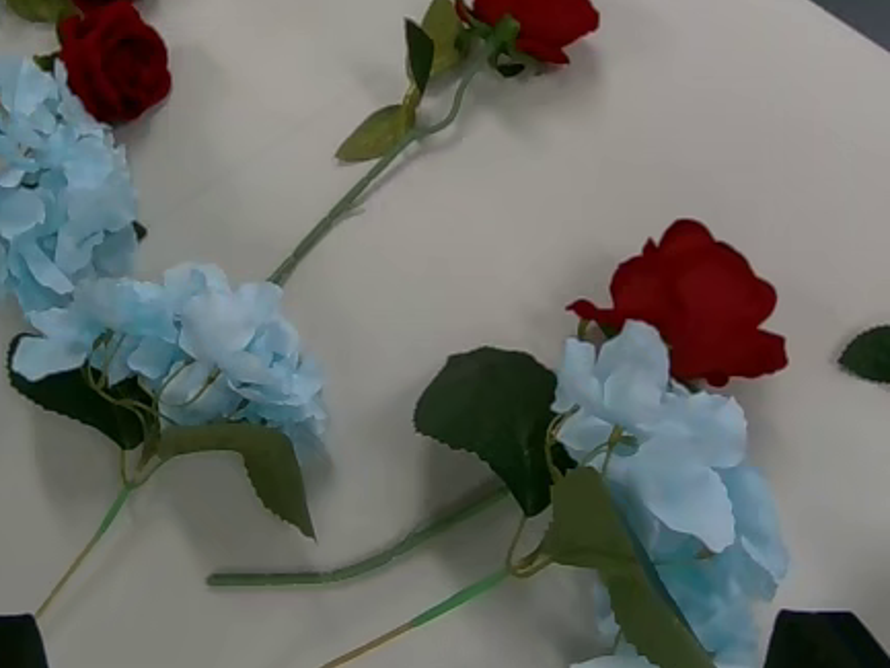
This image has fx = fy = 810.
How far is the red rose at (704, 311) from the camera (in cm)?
35.2
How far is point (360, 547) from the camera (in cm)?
40.1
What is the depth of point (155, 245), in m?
0.520
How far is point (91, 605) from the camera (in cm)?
41.5
